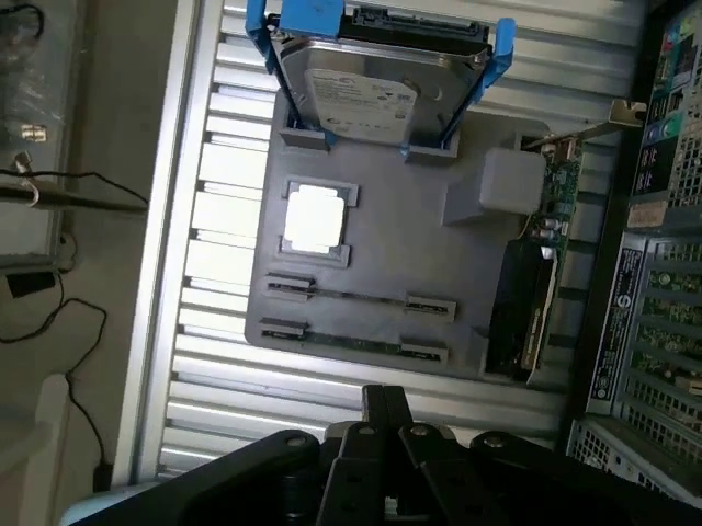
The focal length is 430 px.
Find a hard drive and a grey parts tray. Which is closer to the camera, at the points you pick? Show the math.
Hard drive: at (374, 76), depth ≈ 21.5 cm
Grey parts tray: at (396, 289), depth ≈ 34.1 cm
Compare the depths: 21.5 < 34.1
Answer: hard drive
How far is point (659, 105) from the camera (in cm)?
30.9
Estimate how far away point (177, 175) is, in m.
0.358
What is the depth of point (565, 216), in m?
0.265
